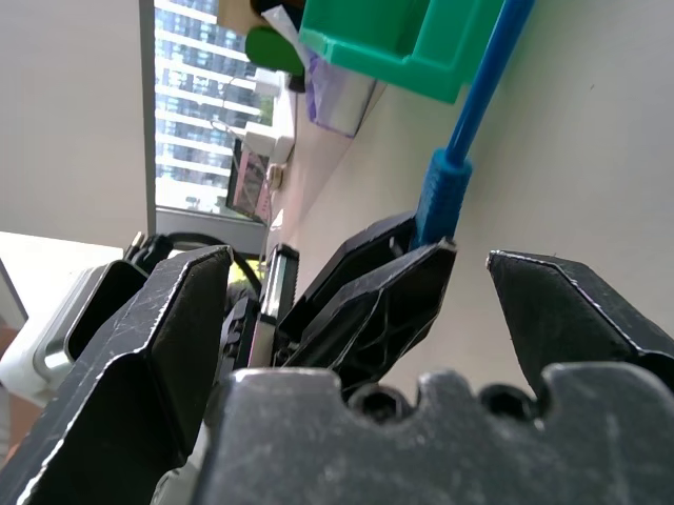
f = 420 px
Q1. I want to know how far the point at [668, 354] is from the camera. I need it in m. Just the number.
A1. 0.059

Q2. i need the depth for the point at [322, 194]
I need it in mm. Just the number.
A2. 489

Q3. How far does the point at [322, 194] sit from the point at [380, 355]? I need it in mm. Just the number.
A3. 393

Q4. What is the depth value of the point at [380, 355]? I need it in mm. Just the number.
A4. 109

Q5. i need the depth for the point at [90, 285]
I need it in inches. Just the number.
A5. 5.8

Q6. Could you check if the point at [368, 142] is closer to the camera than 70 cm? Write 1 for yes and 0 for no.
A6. 1

